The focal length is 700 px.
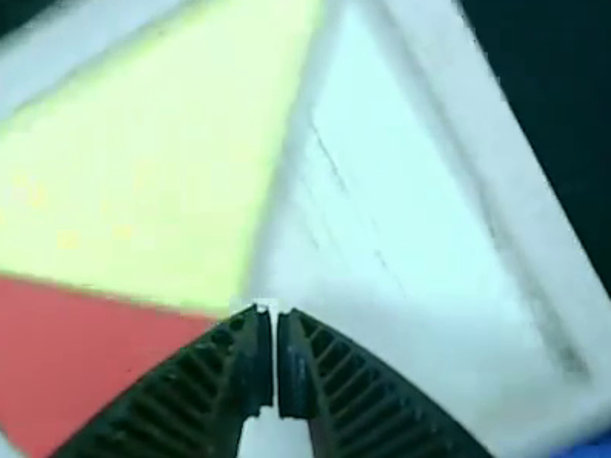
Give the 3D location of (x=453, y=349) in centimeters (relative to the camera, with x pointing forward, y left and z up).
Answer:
(14.4, -3.1, -2.5)

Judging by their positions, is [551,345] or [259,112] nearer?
[259,112]

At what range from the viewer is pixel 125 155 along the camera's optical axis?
125mm

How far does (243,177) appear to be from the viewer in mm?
128

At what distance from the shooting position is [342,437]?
0.095 metres

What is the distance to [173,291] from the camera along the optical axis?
0.133m

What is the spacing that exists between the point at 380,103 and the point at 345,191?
17mm

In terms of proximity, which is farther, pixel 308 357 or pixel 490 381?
pixel 490 381

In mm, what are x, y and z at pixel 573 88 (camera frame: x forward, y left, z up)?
(133, -51, 27)

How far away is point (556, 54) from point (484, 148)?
0.90 inches

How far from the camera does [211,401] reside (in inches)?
4.07

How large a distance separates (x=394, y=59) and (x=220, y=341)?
2.28 inches

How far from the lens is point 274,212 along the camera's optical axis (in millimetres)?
130

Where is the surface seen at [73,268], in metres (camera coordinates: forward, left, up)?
(0.129, 0.043, -0.007)

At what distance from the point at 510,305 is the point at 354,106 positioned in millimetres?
53

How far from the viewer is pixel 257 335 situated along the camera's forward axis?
0.124m

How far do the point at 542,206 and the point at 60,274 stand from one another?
3.61 inches

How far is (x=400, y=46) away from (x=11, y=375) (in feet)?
0.308

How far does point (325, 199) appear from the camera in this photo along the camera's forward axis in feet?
0.429

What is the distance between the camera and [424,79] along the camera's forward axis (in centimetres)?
12.4
